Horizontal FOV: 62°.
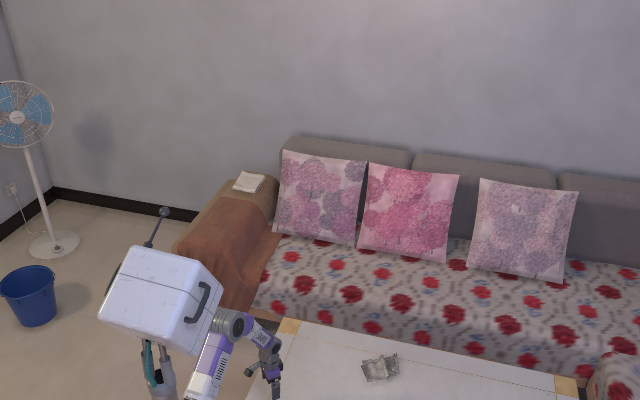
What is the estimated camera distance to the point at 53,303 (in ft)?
10.155

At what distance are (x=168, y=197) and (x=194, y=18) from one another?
135.9 cm

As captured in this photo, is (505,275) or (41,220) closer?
(505,275)

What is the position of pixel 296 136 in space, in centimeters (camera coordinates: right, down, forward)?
(-14.5, -39.2, 329.0)

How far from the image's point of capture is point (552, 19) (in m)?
2.643

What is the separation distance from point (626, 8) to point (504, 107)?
2.351ft

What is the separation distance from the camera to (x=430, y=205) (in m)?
2.890

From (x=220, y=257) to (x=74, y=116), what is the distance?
179.1cm

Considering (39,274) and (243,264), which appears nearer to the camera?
(243,264)

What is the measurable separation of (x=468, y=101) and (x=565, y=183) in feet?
2.242

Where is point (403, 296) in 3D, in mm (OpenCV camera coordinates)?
(423, 488, 2700)

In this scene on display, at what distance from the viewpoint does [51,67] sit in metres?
3.599

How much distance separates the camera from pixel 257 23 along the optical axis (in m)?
3.057

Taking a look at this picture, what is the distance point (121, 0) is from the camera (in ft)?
10.529

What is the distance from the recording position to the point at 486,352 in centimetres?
263.1

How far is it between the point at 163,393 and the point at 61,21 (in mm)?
3076

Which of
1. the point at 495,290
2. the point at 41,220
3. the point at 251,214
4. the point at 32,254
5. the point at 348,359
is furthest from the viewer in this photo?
the point at 41,220

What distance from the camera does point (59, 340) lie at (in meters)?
2.985

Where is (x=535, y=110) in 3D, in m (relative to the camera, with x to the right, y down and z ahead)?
(1.168, -0.485, 2.893)

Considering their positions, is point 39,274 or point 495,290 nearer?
point 495,290

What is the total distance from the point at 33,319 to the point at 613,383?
2979 millimetres

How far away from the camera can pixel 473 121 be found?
301.6 centimetres

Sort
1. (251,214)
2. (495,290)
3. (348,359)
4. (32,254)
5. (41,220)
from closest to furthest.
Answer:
1. (348,359)
2. (495,290)
3. (251,214)
4. (32,254)
5. (41,220)
